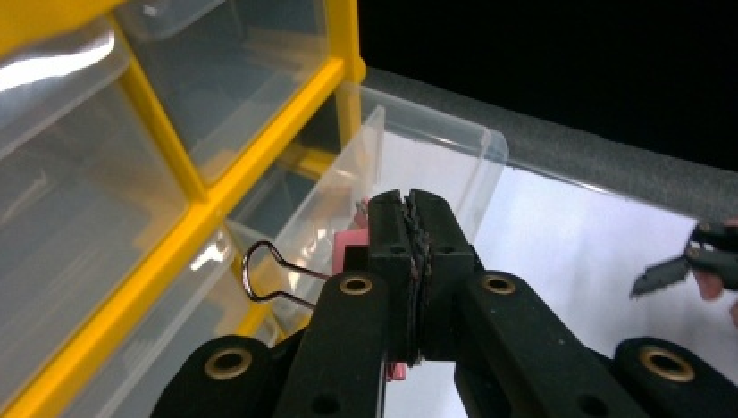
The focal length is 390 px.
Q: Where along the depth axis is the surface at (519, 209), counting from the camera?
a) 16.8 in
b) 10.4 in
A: a)
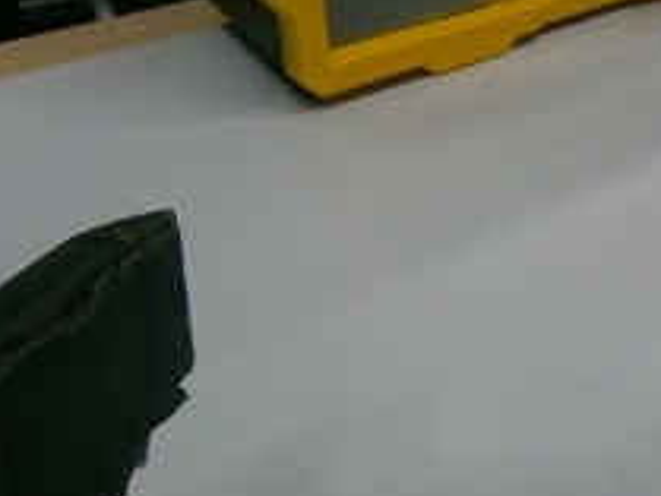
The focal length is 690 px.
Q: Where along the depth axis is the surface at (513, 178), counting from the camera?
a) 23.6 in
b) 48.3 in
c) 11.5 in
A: c)
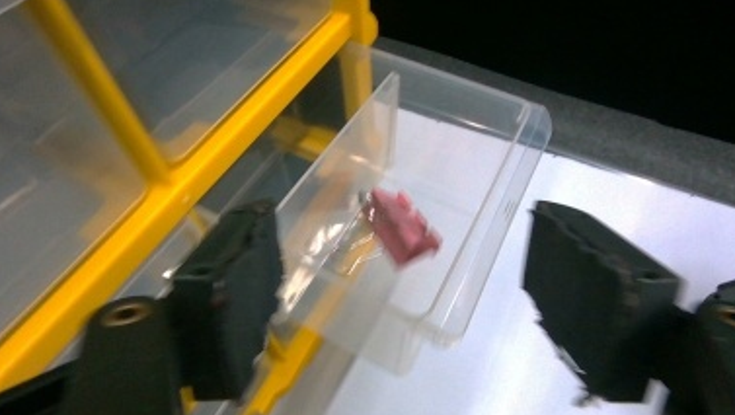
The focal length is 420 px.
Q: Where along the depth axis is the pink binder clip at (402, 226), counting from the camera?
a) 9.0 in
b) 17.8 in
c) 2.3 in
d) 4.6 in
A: a)
